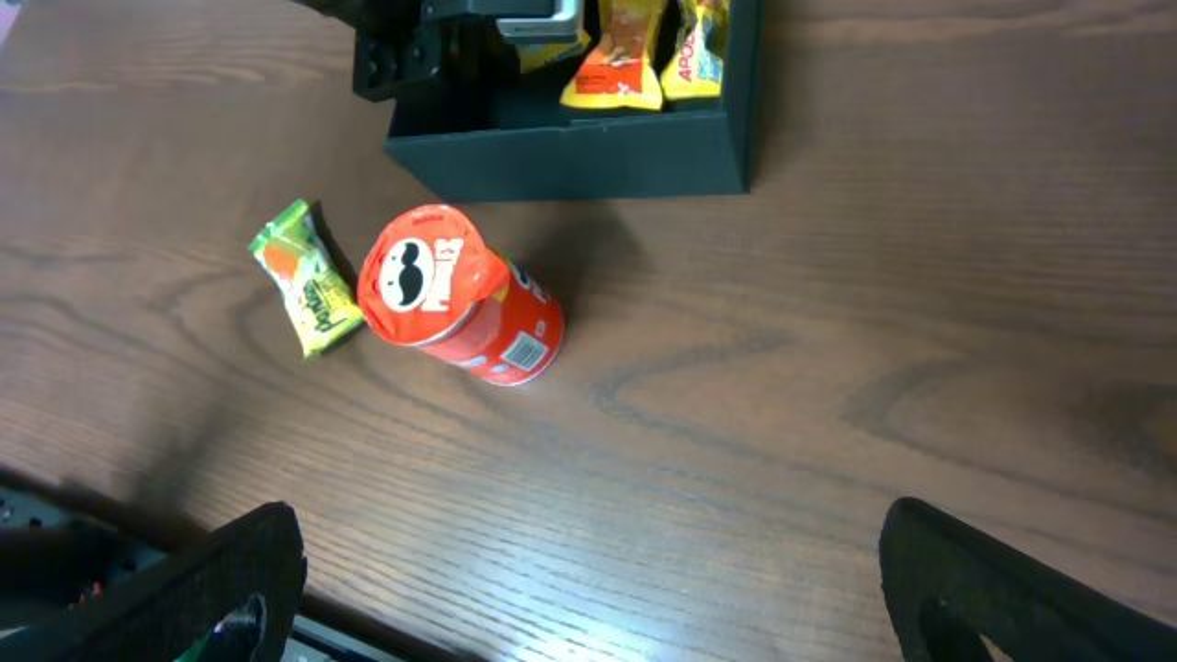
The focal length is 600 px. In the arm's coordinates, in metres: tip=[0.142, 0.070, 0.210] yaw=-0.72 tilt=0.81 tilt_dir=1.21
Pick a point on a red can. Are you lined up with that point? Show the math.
Red can: at (451, 302)
Where the gripper would land if it went straight down: (741, 532)
Error right in the picture ≈ -0.111 m
Error up in the picture ≈ 0.099 m
Picture right, in the arm's axes = (cos(yaw), sin(yaw)) = (cos(-0.72), sin(-0.72)) = (0.752, -0.659)
Picture up, in the arm's axes = (-sin(yaw), cos(yaw)) = (0.659, 0.752)
Move = error right × picture right + error up × picture up = -0.111 × (0.752, -0.659) + 0.099 × (0.659, 0.752) = (-0.018, 0.148) m
Goal = tip + move = (0.142, 0.070) + (-0.018, 0.148) = (0.124, 0.218) m
Distance to move = √((-0.018)² + 0.148²) = 0.149 m
Lined up (within 0.02 m)? 0.149 ≥ 0.02, so no
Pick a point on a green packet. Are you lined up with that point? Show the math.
Green packet: at (287, 249)
Where the gripper would land if it went straight down: (741, 532)
Error right in the picture ≈ -0.303 m
Error up in the picture ≈ 0.191 m
Picture right, in the arm's axes = (cos(yaw), sin(yaw)) = (cos(-0.72), sin(-0.72)) = (0.752, -0.659)
Picture up, in the arm's axes = (-sin(yaw), cos(yaw)) = (0.659, 0.752)
Move = error right × picture right + error up × picture up = -0.303 × (0.752, -0.659) + 0.191 × (0.659, 0.752) = (-0.102, 0.343) m
Goal = tip + move = (0.142, 0.070) + (-0.102, 0.343) = (0.040, 0.413) m
Distance to move = √((-0.102)² + 0.343²) = 0.358 m
Lined up (within 0.02 m)? 0.358 ≥ 0.02, so no
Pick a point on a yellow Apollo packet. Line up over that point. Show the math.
Yellow Apollo packet: at (615, 81)
Where the gripper would land if it went straight down: (741, 532)
Error right in the picture ≈ -0.052 m
Error up in the picture ≈ 0.260 m
Picture right, in the arm's axes = (cos(yaw), sin(yaw)) = (cos(-0.72), sin(-0.72)) = (0.752, -0.659)
Picture up, in the arm's axes = (-sin(yaw), cos(yaw)) = (0.659, 0.752)
Move = error right × picture right + error up × picture up = -0.052 × (0.752, -0.659) + 0.260 × (0.659, 0.752) = (0.132, 0.230) m
Goal = tip + move = (0.142, 0.070) + (0.132, 0.230) = (0.274, 0.300) m
Distance to move = √(0.132² + 0.230²) = 0.265 m
Already lined up (within 0.02 m)? 0.265 ≥ 0.02, so no
